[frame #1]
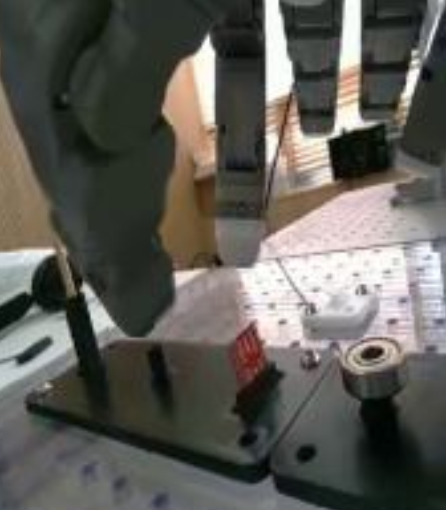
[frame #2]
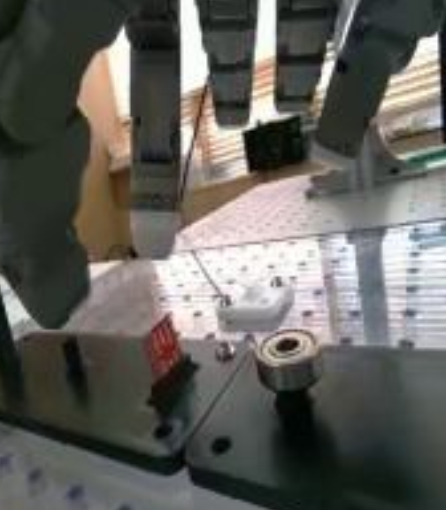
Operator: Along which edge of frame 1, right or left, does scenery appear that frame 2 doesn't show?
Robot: Left.
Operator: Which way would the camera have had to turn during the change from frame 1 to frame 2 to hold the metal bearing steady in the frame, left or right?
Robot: Left.
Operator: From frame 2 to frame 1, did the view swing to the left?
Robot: Yes.
